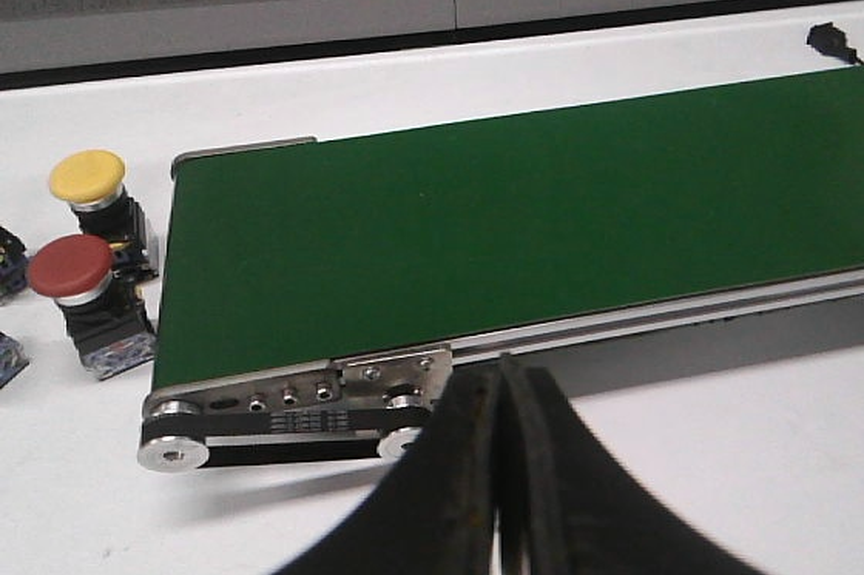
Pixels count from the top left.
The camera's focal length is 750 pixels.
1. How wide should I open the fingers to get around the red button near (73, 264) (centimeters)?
3.7 cm
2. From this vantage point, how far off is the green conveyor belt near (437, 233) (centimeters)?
38.4 cm
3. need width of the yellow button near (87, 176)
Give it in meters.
0.037 m
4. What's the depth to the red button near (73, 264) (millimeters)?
363 mm
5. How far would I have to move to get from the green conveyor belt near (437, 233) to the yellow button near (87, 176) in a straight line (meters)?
0.191 m
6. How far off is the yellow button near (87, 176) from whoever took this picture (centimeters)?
40.5 cm
